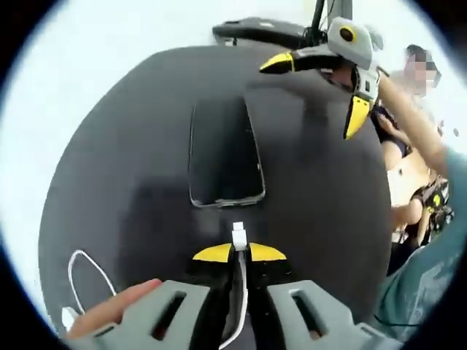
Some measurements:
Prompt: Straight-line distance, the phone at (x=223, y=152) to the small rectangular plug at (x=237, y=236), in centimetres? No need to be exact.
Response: About 10 centimetres.

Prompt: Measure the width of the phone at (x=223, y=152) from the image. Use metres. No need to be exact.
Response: Best guess: 0.08 metres.

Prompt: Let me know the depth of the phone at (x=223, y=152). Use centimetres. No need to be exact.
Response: 17 centimetres or so.

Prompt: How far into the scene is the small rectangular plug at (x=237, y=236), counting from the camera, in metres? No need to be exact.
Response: 0.11 metres, roughly.

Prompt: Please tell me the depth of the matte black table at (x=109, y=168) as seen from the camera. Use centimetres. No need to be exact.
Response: 17 centimetres, roughly.

